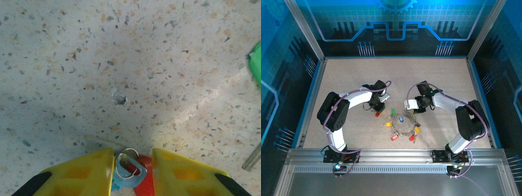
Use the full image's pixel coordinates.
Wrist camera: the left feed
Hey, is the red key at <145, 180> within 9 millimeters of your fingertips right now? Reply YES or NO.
NO
